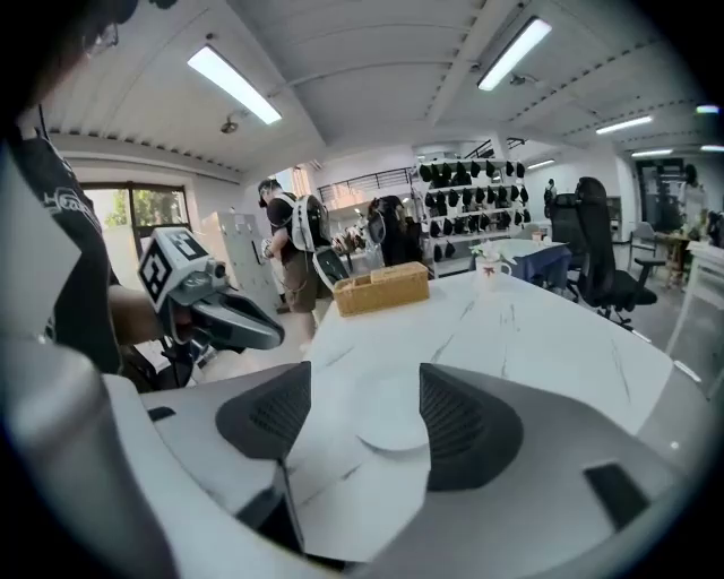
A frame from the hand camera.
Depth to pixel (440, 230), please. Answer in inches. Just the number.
97.6
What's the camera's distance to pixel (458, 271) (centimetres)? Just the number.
267.8
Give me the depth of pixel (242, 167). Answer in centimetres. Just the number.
257.4
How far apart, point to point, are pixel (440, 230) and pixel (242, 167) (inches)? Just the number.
153.5
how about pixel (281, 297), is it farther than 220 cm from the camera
yes
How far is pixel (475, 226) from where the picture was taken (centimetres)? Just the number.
242.6
